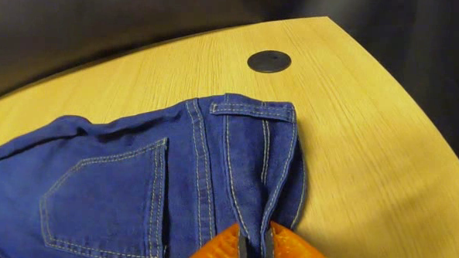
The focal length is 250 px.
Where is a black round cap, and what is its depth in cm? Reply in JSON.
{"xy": [269, 61], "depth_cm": 32.5}
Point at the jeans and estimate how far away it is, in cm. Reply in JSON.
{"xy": [109, 195], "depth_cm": 16.9}
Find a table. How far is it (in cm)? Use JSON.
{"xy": [379, 164], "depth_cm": 20.4}
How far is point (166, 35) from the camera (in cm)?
38.5
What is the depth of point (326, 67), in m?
0.311
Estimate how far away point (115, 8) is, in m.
0.312
